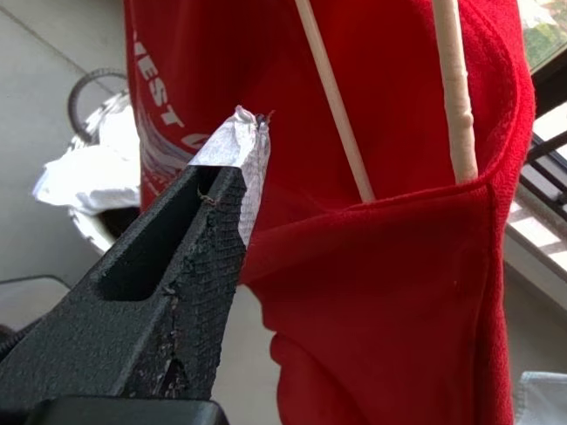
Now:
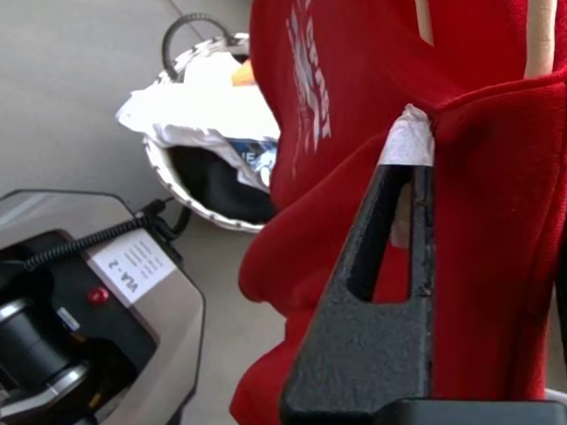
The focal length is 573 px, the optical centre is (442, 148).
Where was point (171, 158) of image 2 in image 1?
[103, 224]
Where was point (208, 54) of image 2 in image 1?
[119, 109]
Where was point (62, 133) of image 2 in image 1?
out of view
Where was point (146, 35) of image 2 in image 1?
[45, 99]
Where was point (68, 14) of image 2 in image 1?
out of view
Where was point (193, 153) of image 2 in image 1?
[126, 213]
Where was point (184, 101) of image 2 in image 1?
[105, 164]
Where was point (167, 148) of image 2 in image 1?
[97, 215]
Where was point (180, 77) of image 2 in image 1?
[94, 138]
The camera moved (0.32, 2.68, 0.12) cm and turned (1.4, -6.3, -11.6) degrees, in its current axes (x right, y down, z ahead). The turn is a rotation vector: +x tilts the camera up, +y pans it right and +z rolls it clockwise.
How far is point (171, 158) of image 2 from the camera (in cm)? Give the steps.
Same point in image 1: (103, 224)
Lens distortion: small
Corrected for the turn = (103, 224) rotated by (-1.4, 6.3, 11.6) degrees = (173, 174)
Shift in y = 174 - 158 = 16 px
Pixels from centre = 174 - 148 = 26 px
Depth = (focal length * move down - pixels from centre * move ahead) / shift = (573 * 2.68 - 26 * 0.12) / 16 = (1535.64 - 3.12) / 16 = 1532.52 / 16 = 95.8 cm
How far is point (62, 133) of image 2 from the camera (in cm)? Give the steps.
Same point in image 1: out of view, so can't triangulate
Depth ≈ 122.0 cm
